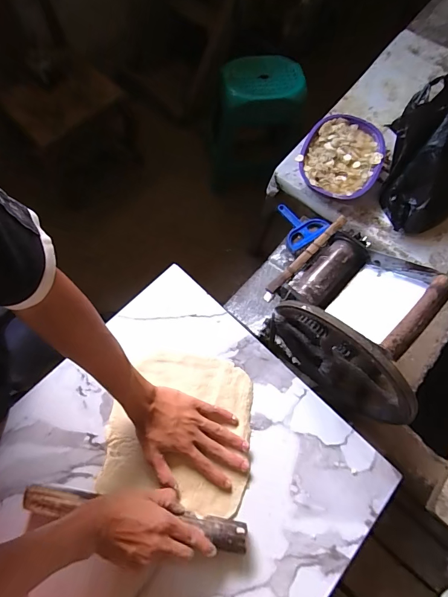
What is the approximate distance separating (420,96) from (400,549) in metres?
1.06

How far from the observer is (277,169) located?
1.07 meters

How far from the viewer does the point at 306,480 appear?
1.883ft

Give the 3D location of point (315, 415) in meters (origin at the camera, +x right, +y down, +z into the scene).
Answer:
(0.144, 0.182, 0.604)

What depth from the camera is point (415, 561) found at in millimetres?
902

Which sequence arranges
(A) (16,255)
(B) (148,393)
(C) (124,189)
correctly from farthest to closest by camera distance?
(C) (124,189), (B) (148,393), (A) (16,255)

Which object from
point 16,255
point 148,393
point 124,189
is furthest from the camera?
point 124,189

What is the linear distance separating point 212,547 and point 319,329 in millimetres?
351

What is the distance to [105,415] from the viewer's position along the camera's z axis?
22.46 inches

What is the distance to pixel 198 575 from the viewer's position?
0.52 m

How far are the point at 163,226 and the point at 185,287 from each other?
1.31 meters

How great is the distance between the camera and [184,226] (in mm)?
1852

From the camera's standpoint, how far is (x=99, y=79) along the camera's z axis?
1351 mm

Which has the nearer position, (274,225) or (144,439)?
(144,439)

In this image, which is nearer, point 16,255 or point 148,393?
point 16,255

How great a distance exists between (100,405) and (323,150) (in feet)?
2.99

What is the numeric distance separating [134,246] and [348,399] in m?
1.47

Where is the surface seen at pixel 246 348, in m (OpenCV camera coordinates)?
(0.036, 0.082, 0.629)

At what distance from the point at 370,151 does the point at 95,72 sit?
1.16 m

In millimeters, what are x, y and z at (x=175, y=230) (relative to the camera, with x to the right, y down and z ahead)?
(-270, -382, 1867)

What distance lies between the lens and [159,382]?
585 mm

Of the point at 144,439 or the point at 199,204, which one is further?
the point at 199,204

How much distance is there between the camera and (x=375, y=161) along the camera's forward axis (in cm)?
101.2
